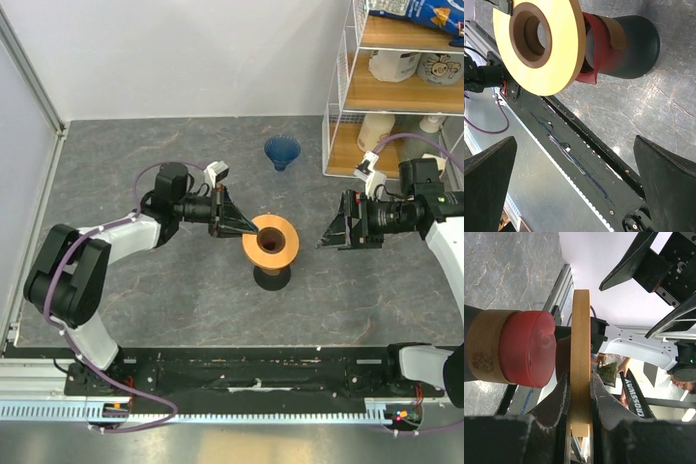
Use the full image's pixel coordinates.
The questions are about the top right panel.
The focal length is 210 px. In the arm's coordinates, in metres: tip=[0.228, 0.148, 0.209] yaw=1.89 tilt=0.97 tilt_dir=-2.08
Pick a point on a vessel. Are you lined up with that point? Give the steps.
Vessel: pixel (629, 43)
Where the gripper would land if lowered straight down: (677, 104)
Error right in the image: about -0.037 m
Error up in the image: about 0.079 m
Image right, in the arm's axes = (cos(yaw), sin(yaw)) = (cos(1.89), sin(1.89)) = (-0.314, 0.949)
Image up, in the arm's axes = (-sin(yaw), cos(yaw)) = (-0.949, -0.314)
Move = error right * image right + error up * image up = -0.037 * (-0.314, 0.949) + 0.079 * (-0.949, -0.314) = (-0.063, -0.060) m
Goal = tip + move = (0.228, 0.148) + (-0.063, -0.060) = (0.165, 0.088) m
Distance to move = sqrt((-0.063)^2 + (-0.060)^2) = 0.087 m
Lined up (within 0.02 m)? 0.087 >= 0.02, so no
